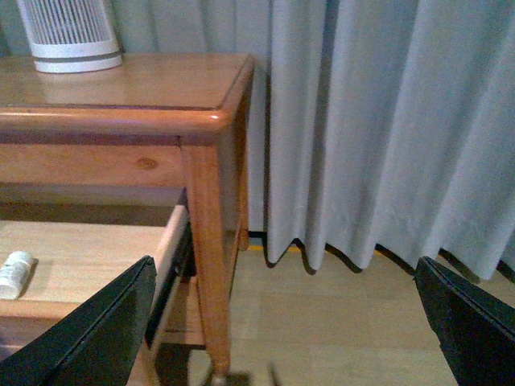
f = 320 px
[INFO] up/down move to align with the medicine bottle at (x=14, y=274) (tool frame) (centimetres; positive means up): -17.2
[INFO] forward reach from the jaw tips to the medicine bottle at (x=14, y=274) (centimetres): 17.5
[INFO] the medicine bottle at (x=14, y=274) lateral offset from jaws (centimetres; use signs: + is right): -26.8
